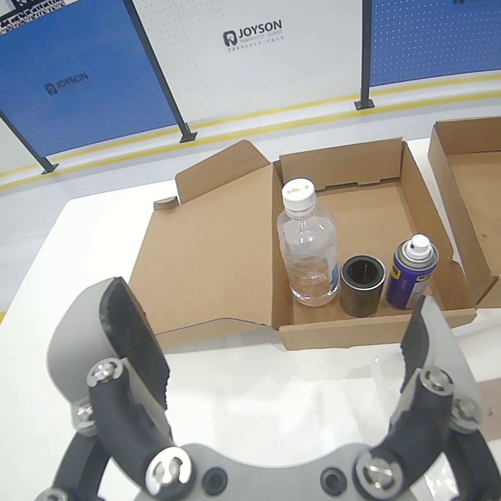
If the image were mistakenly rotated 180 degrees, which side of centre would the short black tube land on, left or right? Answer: left
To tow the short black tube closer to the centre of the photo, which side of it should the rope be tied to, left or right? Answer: left
